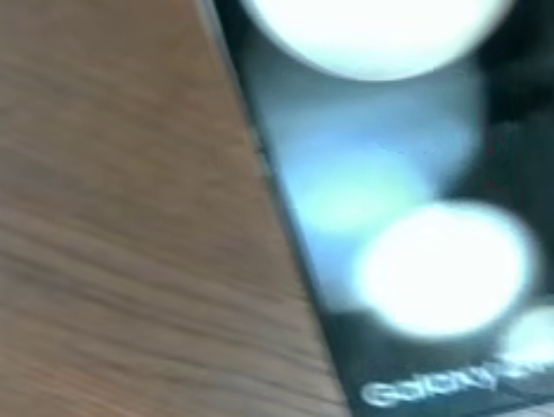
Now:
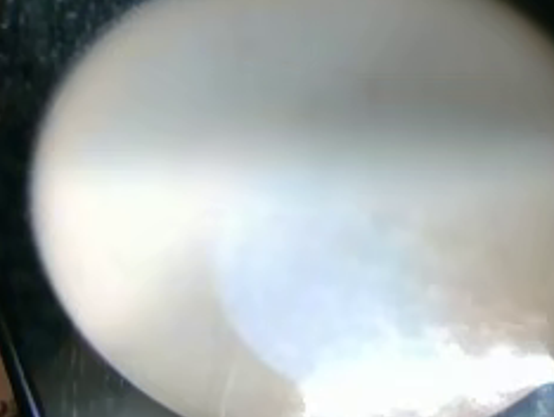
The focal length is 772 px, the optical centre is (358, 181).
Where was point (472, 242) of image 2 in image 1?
out of view
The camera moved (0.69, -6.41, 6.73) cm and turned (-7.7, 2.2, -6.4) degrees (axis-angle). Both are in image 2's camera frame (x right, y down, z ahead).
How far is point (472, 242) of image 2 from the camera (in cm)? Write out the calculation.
Same point in image 1: out of view, so can't triangulate
Depth by eye ≈ 7.5 cm
